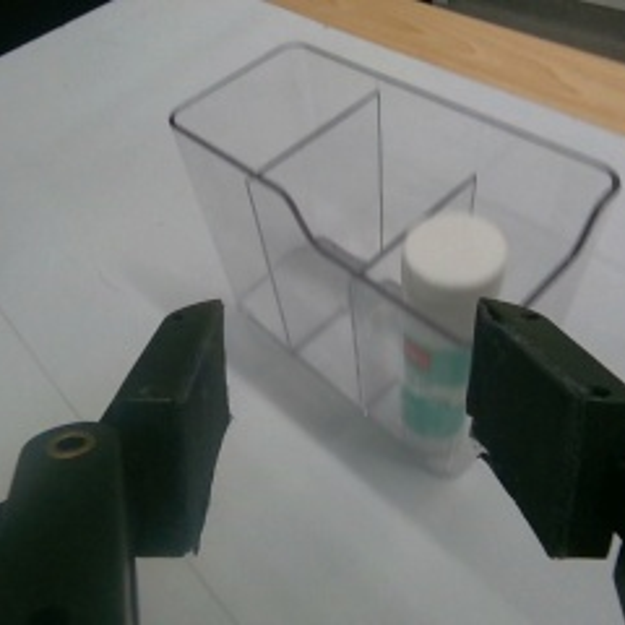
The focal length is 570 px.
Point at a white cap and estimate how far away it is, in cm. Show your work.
Position in the image: (454, 248)
Endpoints: (424, 314), (478, 219)
Apparent size = sqrt((478 - 424)^2 + (314 - 219)^2) = 109 px
Real size: about 2.9 cm
Depth = focal length * real size / apparent size = 570 * 2.9 / 109 = 15.2 cm
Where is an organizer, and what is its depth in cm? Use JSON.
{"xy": [329, 152], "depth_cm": 19.6}
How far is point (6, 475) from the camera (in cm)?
23.1
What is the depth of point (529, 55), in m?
0.40
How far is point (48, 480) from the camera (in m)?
0.06
